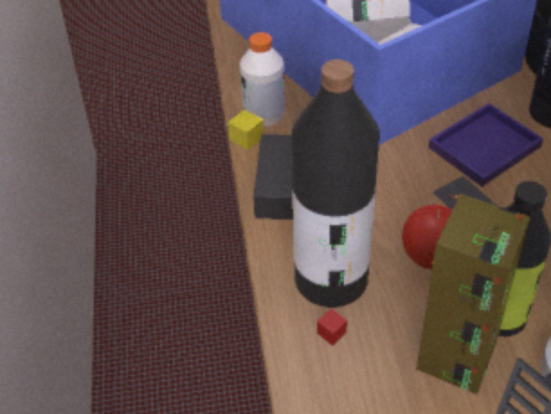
**Guess how far pixel <254, 98> is from the lens. Answer in inches. Just the number.**
44.1

**Report the depth value at the box seen at <469, 290>. Answer in inches. Just the number.**
29.7

**Estimate how far from the lens the tray seen at <485, 144> is. Answer in inches. Just the number.**
43.9

**Estimate depth: pixel <409, 105>. Answer in inches. Just the number.**
43.6

**What's the extra depth of pixel <216, 143> beyond the bottle seen at <263, 80> (inches)? Just the number.**
56.1

**How far into the scene is pixel <305, 150>, counting from the camera (inches)? Just the number.**
30.7

